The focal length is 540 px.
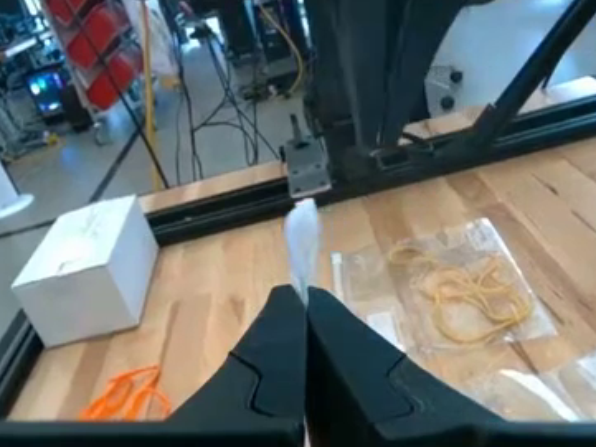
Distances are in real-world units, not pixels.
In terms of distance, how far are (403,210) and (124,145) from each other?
3281 mm

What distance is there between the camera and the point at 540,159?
2.024 ft

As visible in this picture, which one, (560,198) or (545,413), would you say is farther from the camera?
(560,198)

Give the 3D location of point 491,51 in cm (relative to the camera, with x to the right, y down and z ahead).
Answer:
(112.7, -101.1, 323.3)

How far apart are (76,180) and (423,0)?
11.336ft

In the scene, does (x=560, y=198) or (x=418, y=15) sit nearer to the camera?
(x=418, y=15)

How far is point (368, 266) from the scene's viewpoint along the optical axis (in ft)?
1.711

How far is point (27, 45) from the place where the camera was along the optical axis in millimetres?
3740

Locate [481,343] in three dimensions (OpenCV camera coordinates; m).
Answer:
(0.134, 0.089, 0.405)

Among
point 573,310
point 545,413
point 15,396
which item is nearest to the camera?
point 545,413

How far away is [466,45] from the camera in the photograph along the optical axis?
348.4cm

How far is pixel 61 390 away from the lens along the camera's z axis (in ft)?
1.541

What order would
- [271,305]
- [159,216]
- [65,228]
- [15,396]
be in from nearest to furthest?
[271,305]
[15,396]
[65,228]
[159,216]

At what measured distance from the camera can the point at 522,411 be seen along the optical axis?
1.141ft

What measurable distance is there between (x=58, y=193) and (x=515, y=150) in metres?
3.046

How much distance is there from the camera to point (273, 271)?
552 mm

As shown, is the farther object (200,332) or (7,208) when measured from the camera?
(7,208)

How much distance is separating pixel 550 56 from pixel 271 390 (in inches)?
24.59

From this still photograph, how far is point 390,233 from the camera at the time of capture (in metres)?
0.562

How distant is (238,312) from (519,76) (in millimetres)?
401

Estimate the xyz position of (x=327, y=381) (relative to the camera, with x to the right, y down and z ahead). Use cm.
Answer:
(0.4, 2.4, 8.0)

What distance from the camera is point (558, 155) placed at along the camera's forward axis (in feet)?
2.014

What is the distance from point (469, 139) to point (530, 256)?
20.3cm
